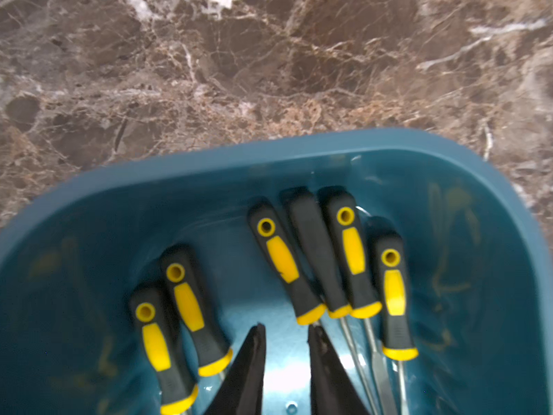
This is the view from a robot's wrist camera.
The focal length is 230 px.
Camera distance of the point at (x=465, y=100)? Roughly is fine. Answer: ~13 centimeters
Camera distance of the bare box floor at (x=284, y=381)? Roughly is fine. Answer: ~13 centimeters
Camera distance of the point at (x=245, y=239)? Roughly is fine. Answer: ~13 centimeters
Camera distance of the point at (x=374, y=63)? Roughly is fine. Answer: ~13 centimeters
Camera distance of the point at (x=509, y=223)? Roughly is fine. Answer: ~7 centimeters
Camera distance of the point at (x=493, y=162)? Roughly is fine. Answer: ~13 centimeters
